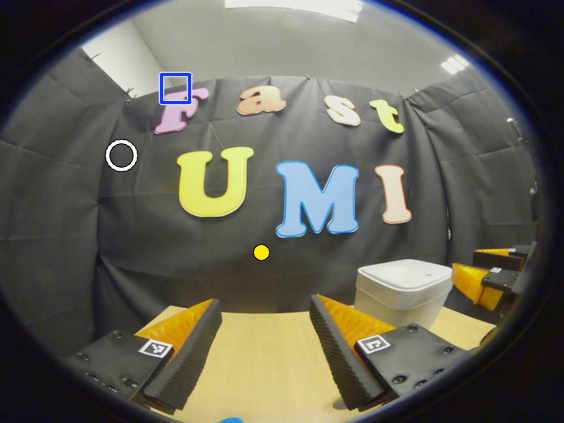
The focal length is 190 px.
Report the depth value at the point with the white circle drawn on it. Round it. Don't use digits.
Sixty-three centimetres.
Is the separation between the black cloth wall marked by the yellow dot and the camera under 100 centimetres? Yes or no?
Yes.
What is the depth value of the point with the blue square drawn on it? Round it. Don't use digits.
Sixty-nine centimetres.
